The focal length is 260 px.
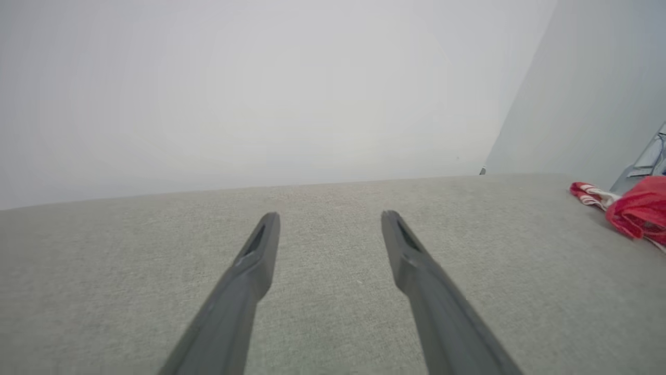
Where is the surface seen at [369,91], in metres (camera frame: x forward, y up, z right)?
(0.498, 0.171, 0.073)

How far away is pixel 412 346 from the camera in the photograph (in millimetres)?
176

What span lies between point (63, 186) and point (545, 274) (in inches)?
26.24

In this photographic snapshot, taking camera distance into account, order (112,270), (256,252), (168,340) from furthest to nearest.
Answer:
(112,270) > (168,340) > (256,252)

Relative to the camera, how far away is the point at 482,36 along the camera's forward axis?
51.9 cm

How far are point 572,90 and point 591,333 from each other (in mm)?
742

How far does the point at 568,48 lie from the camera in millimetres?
606

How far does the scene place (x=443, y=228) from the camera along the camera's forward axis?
0.29 metres

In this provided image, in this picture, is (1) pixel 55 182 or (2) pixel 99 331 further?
(1) pixel 55 182

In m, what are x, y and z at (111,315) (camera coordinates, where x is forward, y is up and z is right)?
(0.178, -0.097, -0.157)

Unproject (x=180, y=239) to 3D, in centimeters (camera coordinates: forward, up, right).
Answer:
(25.0, -5.8, -14.8)

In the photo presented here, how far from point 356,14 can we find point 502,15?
0.33m

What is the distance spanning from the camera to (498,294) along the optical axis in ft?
0.72

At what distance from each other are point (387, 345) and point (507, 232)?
0.22m

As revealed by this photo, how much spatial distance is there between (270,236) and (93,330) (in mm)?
181

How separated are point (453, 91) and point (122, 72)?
605 millimetres

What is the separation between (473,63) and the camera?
546mm

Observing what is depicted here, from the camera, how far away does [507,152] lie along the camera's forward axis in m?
0.73

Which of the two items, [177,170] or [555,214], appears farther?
[177,170]

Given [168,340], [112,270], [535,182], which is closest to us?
[168,340]

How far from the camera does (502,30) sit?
527 mm

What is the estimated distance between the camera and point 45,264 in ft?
0.70

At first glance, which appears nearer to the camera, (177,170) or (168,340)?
(168,340)
